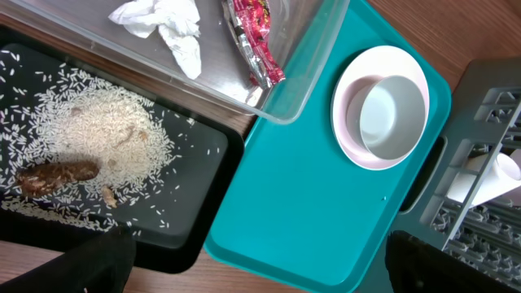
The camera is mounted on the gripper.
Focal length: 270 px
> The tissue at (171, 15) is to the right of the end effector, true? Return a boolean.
False
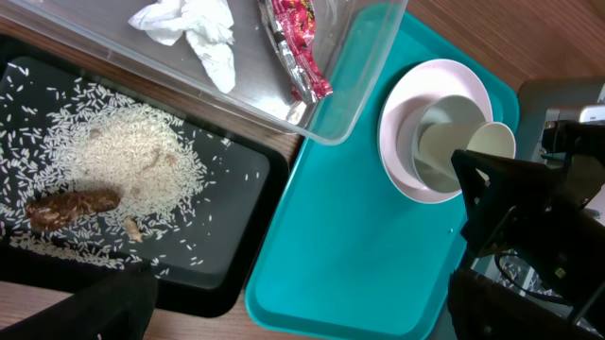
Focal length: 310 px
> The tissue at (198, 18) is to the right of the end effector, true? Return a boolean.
False
